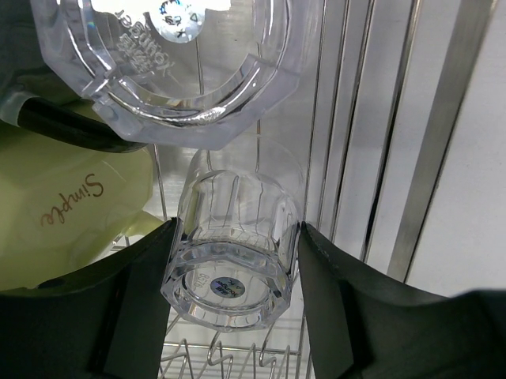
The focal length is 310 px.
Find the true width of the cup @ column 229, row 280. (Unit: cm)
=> Somewhere near 5.1 cm.
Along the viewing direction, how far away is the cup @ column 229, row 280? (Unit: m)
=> Maybe 0.122 m.
